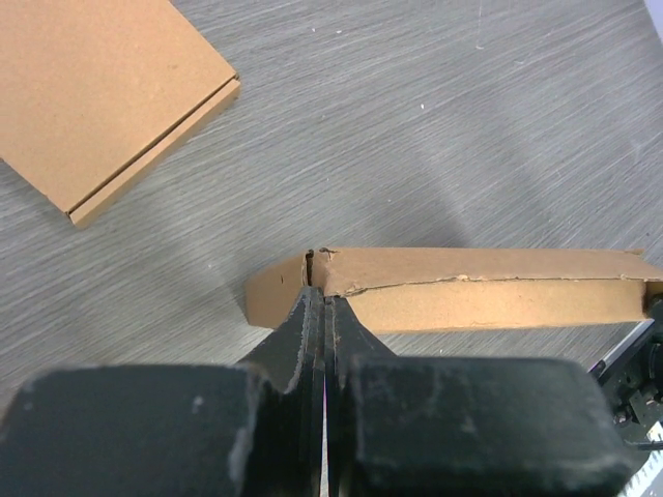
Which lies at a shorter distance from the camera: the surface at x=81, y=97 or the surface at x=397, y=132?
Looking at the surface at x=81, y=97 and the surface at x=397, y=132, the camera sits closer to the surface at x=81, y=97.
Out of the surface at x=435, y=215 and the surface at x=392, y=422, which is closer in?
When the surface at x=435, y=215 and the surface at x=392, y=422 are compared by distance to the camera, the closer is the surface at x=392, y=422.
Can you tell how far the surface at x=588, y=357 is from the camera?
Relative to the camera, the surface at x=588, y=357 sits at a depth of 15.1 inches.
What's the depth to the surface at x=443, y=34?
In this image, the depth of the surface at x=443, y=34 is roughly 14.3 inches.
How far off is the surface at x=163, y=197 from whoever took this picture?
The surface at x=163, y=197 appears at a camera distance of 10.3 inches.
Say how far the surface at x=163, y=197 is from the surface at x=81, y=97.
The direct distance between the surface at x=163, y=197 and the surface at x=81, y=97 works out to 2.8 inches.
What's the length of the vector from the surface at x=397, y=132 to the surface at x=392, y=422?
Measured point to point, the surface at x=397, y=132 and the surface at x=392, y=422 are 12.8 inches apart.
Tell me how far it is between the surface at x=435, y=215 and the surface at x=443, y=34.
The direct distance between the surface at x=435, y=215 and the surface at x=443, y=34 works out to 6.6 inches.
